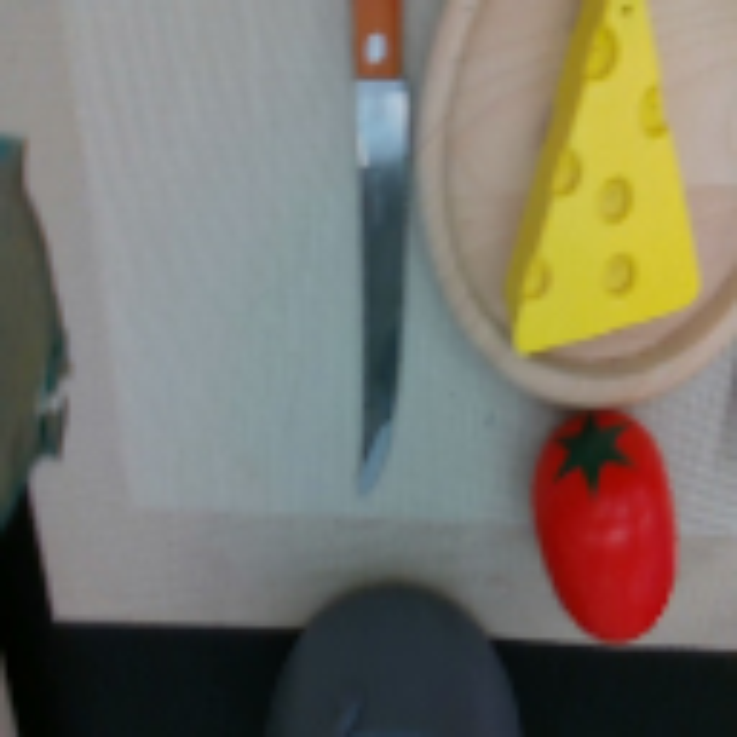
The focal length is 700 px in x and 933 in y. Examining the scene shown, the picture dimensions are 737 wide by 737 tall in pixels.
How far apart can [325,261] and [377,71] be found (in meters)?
0.053

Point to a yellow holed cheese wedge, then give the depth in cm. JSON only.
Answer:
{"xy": [607, 187], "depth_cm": 22.2}

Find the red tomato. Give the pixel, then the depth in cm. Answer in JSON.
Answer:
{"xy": [607, 521], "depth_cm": 24.9}

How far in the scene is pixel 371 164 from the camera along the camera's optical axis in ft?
0.788

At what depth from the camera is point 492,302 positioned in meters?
0.255

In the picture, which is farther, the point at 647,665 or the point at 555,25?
the point at 647,665

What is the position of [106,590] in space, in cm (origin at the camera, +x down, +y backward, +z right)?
(6.6, -29.1, -10.8)

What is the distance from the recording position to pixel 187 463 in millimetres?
271

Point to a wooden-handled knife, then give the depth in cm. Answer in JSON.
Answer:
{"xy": [377, 261], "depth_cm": 25.3}

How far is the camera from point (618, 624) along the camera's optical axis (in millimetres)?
255

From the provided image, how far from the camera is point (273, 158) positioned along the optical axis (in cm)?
24.0

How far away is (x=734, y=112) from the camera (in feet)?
0.799

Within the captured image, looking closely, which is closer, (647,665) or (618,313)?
(618,313)

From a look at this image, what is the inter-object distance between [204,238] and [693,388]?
19.3 cm

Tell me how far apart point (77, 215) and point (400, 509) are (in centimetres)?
14.8

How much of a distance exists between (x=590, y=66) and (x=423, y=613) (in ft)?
0.547

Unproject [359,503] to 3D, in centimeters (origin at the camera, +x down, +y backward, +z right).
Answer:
(3.9, -28.6, -0.3)

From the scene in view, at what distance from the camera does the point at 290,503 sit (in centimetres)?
28.1

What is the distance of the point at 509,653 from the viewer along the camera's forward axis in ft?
1.042
